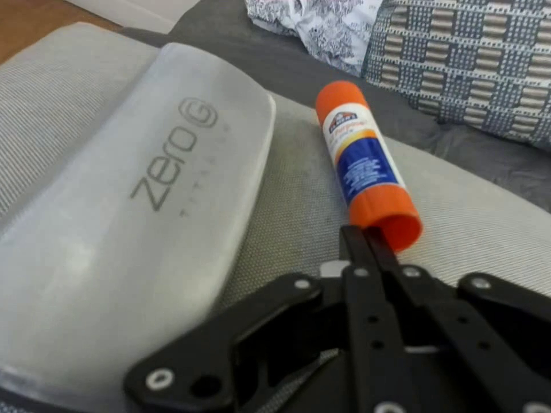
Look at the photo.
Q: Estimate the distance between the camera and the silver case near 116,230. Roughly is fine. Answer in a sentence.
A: Its depth is about 0.12 m.
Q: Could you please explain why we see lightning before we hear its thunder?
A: Light travels through air much faster than sound does.
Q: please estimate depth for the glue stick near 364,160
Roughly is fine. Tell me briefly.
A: Estimated at 0.18 m.
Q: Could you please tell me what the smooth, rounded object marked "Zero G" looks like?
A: A silver metallic case
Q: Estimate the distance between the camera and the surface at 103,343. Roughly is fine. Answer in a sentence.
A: It's 0.10 m away.
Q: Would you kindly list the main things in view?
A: Silver case, glue stick, black gripper, patterned fabrics
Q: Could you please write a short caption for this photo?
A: A black robotic gripper reaches toward a small item resting on a gray fabric surface.
